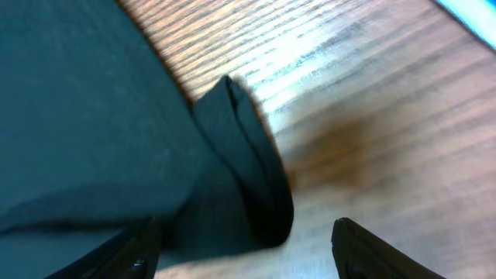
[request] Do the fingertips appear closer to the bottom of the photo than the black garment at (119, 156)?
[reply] yes
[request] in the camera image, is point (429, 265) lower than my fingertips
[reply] yes
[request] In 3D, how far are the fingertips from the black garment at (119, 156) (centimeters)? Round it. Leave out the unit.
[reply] 9
